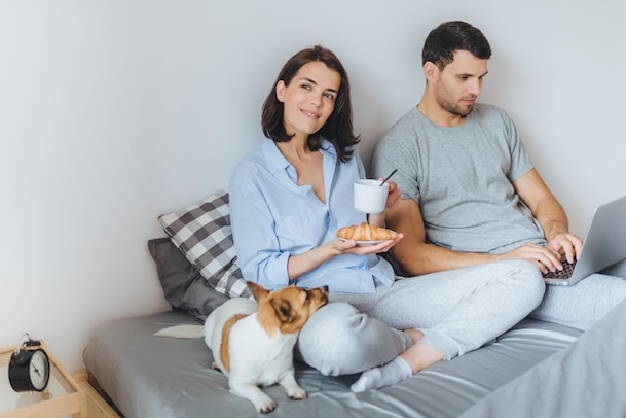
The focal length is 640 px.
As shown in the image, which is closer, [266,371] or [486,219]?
[266,371]

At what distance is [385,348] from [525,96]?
162 centimetres

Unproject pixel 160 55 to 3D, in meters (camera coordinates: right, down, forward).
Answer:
(-0.41, -0.42, 1.73)

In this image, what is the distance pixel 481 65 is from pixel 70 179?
1323 millimetres

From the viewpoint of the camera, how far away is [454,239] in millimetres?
2104

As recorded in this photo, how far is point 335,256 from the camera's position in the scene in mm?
1729

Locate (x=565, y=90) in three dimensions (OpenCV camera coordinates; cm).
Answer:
(108, -51, 272)

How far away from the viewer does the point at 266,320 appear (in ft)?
4.22

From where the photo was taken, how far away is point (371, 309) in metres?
1.68

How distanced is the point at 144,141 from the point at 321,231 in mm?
541

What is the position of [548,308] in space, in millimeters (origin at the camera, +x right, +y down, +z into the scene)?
(655, 276, 1771)

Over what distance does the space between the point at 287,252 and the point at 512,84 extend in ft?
4.80

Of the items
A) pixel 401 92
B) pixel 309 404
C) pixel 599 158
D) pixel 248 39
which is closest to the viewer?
pixel 309 404

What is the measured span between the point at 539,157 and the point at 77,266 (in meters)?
1.94

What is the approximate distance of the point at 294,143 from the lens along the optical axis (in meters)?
1.83

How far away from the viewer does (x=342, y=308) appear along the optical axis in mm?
1431

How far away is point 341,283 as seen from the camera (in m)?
1.71

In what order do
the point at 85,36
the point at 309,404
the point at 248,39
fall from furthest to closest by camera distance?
the point at 248,39, the point at 85,36, the point at 309,404

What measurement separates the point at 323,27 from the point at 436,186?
2.09 feet

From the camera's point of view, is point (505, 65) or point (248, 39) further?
point (505, 65)

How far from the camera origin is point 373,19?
86.5 inches

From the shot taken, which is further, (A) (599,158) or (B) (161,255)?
(A) (599,158)

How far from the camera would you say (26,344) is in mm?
1451
